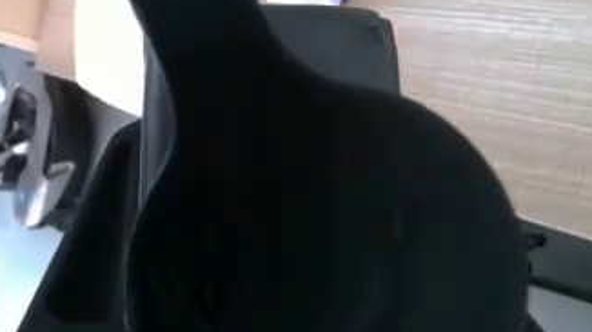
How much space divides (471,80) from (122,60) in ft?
1.352

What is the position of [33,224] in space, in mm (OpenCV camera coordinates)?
(-968, 215, 2083)

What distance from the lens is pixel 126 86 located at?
688mm

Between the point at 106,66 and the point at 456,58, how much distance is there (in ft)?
1.330

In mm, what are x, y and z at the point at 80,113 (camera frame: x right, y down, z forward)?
(-823, -205, 2191)

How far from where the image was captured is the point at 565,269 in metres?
1.095

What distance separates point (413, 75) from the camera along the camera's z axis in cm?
49.6

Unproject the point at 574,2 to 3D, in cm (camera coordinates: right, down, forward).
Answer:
(17.9, -10.7, 42.3)

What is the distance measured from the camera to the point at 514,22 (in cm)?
44.7

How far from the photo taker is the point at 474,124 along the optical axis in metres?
0.458

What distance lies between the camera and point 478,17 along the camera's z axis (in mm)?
466

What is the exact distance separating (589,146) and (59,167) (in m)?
1.959

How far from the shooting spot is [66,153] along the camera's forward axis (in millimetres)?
2098

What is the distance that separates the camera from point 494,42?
0.455 m

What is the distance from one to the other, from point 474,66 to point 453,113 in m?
0.037

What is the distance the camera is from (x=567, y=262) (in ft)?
3.550
